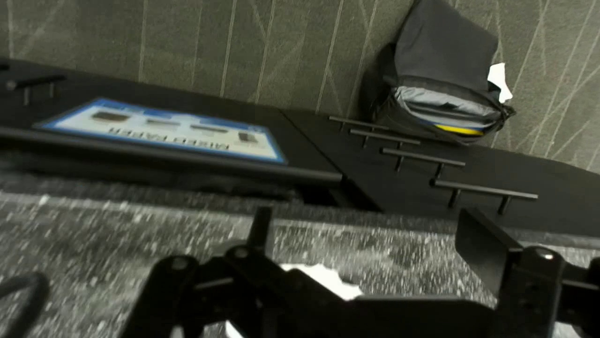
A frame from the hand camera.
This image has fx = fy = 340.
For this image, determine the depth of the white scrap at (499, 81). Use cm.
~119.2cm

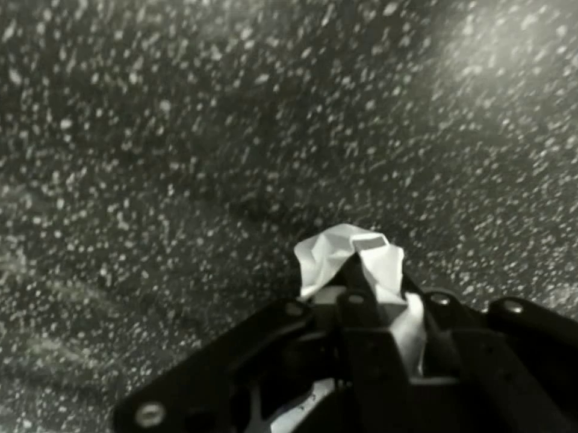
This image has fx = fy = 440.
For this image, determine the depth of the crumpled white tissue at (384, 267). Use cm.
~14.0cm

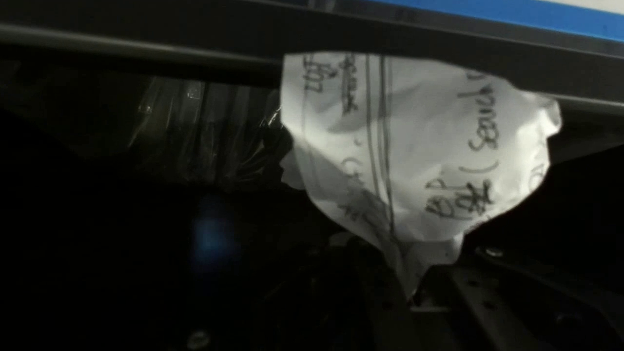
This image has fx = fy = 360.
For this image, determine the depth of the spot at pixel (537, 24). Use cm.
~12.5cm

